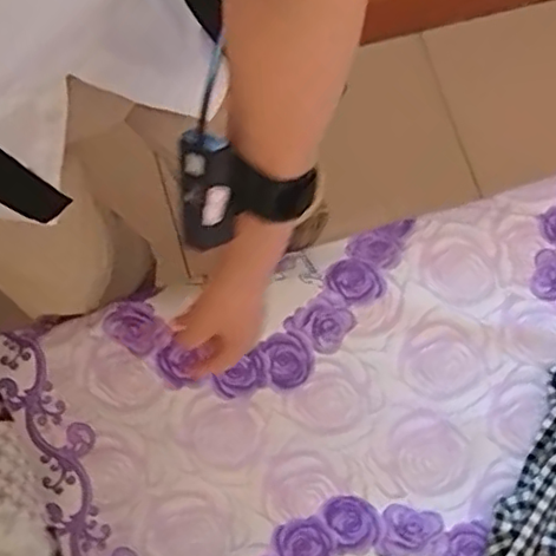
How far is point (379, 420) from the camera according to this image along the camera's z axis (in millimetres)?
810

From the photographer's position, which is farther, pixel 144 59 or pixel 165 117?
pixel 165 117

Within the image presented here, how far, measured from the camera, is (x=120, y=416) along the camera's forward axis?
0.82m

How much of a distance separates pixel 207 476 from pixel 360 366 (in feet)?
0.75

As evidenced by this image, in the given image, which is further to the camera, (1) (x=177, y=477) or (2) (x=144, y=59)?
(1) (x=177, y=477)

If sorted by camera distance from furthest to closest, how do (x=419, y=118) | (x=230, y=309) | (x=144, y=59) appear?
(x=419, y=118) > (x=230, y=309) > (x=144, y=59)

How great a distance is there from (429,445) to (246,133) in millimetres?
471

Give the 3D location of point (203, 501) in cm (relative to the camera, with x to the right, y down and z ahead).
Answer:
(-8.8, 26.2, 77.8)

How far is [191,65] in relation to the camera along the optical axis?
580 mm

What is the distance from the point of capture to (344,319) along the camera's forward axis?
84.8cm

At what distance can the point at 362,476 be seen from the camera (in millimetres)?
789

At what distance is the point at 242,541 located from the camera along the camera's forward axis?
0.76 metres

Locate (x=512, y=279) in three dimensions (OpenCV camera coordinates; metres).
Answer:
(0.297, 0.005, 0.875)

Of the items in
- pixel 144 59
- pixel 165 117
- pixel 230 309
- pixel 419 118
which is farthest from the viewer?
pixel 419 118

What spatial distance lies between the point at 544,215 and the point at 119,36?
62.5cm

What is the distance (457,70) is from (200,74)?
6.204 ft

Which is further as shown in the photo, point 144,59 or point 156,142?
point 156,142

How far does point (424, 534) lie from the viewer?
0.77 m

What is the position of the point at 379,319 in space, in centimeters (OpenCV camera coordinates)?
(12.5, 5.4, 84.7)

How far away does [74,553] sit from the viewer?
30.13 inches

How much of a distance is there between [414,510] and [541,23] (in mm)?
1800

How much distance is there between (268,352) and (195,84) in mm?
346

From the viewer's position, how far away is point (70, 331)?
33.83 inches
